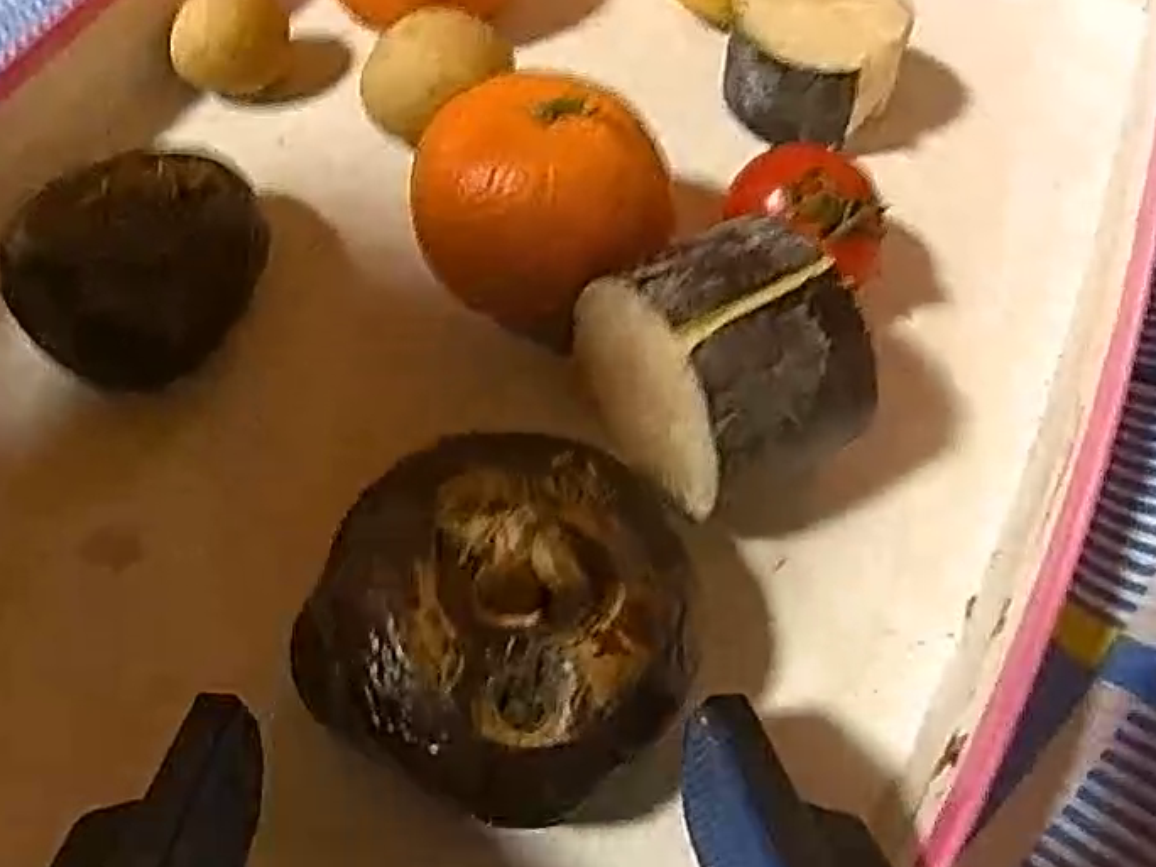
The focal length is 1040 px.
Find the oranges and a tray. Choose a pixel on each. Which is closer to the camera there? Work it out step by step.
Oranges: pixel (536, 195), depth ≈ 13.9 cm
Tray: pixel (1036, 604), depth ≈ 11.1 cm
Depths: 11.1 < 13.9
Closer to the camera: tray
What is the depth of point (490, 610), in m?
0.110
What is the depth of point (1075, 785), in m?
0.121
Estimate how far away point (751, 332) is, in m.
0.121
